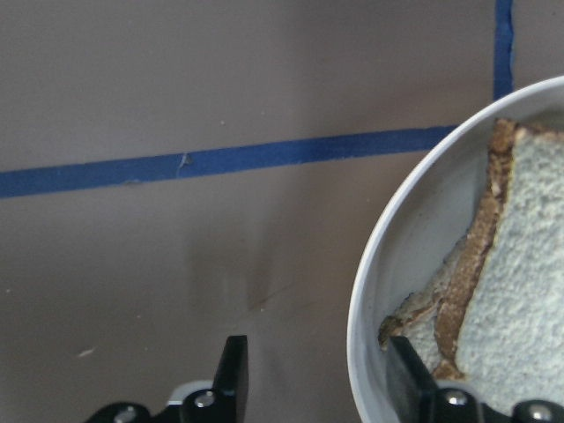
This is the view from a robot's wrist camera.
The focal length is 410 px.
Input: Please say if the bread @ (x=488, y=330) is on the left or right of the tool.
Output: right
